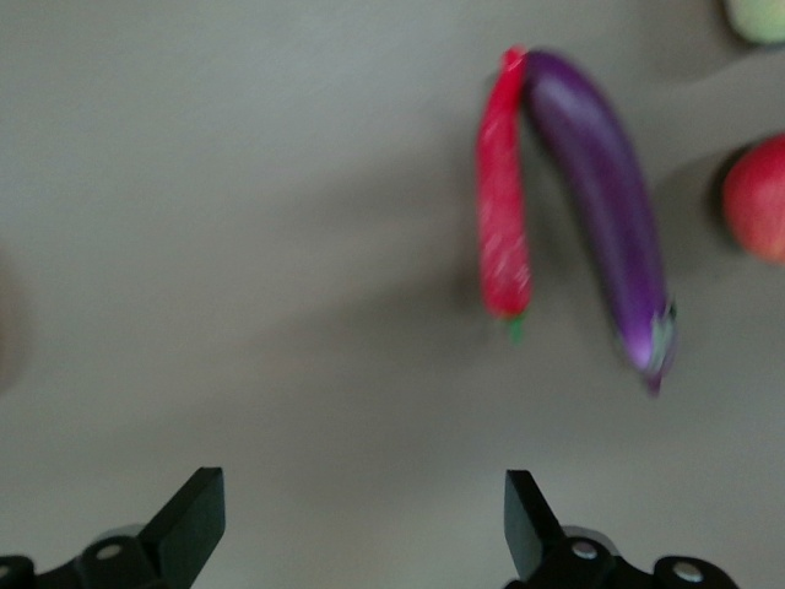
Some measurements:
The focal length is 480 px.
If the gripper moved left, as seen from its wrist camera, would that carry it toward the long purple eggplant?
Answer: No
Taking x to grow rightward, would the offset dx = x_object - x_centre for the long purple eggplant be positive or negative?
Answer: Positive
